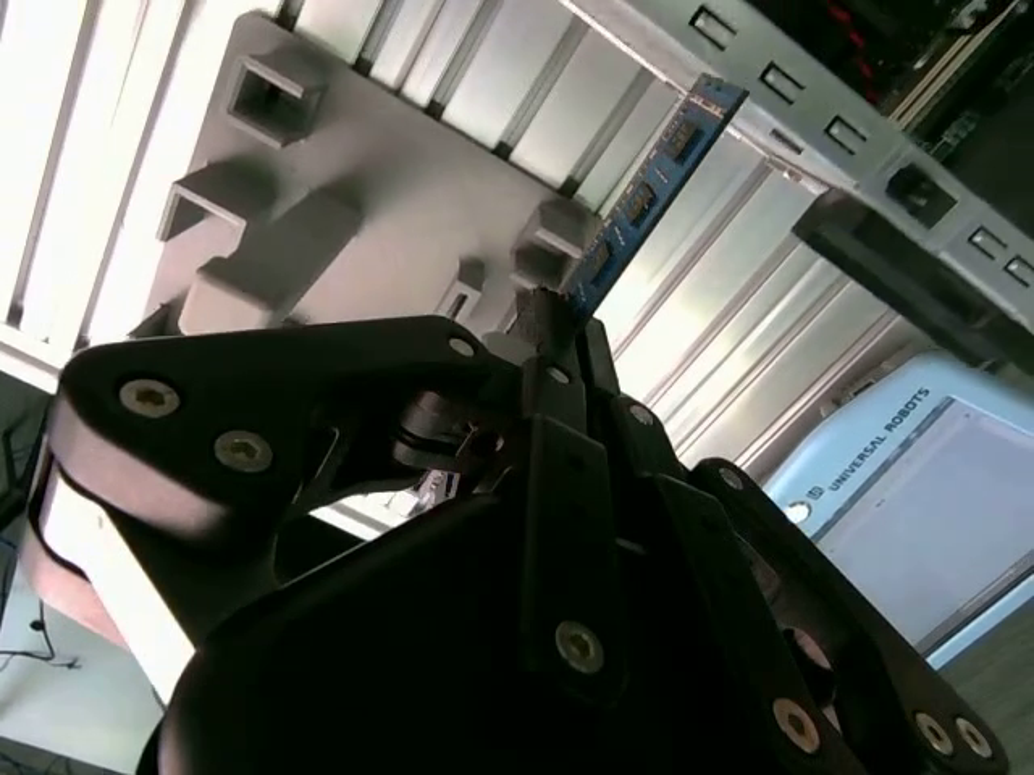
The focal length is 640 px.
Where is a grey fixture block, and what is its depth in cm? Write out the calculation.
Pixel: (223, 189)
Opposite edges: (167, 204), (273, 194)
Span in the image = sqrt((273 - 167)**2 + (204 - 194)**2) = 106 px
Physical span ~ 5.0 cm
Depth = focal length * physical span / span in the image = 640 * 5.0 / 106 = 30.2 cm
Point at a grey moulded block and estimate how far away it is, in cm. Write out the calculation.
Pixel: (278, 87)
Opposite edges: (232, 82), (317, 107)
Span in the image = sqrt((317 - 232)**2 + (107 - 82)**2) = 89 px
Physical span ~ 4.1 cm
Depth = focal length * physical span / span in the image = 640 * 4.1 / 89 = 29.5 cm
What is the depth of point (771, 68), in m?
0.154
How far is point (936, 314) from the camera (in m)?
0.216
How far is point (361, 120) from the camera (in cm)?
31.8
